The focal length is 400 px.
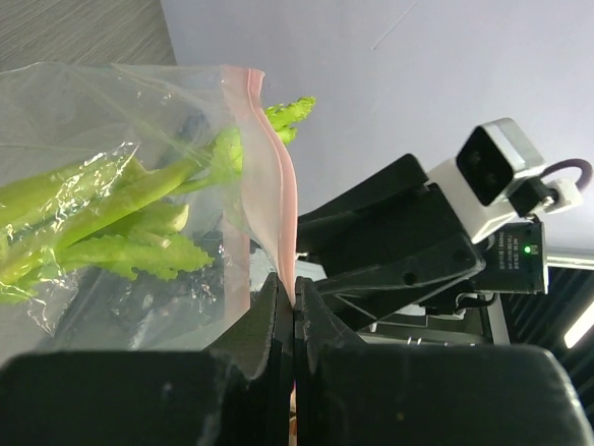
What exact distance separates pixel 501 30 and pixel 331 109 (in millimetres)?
281

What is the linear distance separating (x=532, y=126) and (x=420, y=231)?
1.821ft

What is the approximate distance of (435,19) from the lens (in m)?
0.574

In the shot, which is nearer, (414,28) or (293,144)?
(414,28)

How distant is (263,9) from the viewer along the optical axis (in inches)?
23.80

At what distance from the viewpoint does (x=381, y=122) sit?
2.308 feet

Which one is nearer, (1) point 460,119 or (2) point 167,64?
(2) point 167,64

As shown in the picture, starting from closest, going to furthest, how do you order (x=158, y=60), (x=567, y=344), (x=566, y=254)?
(x=158, y=60)
(x=566, y=254)
(x=567, y=344)

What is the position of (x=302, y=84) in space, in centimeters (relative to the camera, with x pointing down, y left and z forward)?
(-23.5, -1.0, 67.9)

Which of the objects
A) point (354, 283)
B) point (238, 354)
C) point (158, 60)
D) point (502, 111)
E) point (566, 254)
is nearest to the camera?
point (238, 354)

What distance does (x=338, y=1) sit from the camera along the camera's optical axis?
0.582m

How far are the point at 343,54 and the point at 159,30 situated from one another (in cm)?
27.8

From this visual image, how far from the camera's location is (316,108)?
0.705m

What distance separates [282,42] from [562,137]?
1.611 feet

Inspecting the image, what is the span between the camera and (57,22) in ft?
1.264

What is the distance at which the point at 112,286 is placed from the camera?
0.842 feet

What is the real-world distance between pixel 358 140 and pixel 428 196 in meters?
0.516

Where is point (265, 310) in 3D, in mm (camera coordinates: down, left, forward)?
(22, 8, 101)

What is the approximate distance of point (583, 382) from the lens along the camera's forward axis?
3.316 m

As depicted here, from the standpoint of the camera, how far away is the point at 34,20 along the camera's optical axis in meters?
0.359

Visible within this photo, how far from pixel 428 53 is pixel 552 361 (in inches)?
25.97

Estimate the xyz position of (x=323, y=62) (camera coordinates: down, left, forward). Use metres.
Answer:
(-0.259, -0.044, 0.648)

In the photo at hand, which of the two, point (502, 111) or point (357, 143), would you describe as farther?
point (357, 143)
